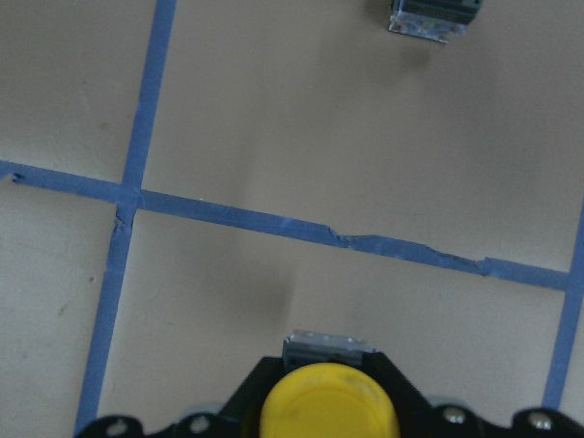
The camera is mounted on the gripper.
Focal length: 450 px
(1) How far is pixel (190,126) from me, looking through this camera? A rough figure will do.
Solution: About 23 cm.
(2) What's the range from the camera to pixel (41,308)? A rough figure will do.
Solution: About 23 cm.
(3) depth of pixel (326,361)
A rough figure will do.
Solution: About 15 cm.
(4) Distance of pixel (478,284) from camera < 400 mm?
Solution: Yep.
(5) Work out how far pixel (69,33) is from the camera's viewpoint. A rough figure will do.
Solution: About 22 cm.
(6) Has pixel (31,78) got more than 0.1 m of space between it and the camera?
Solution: Yep.
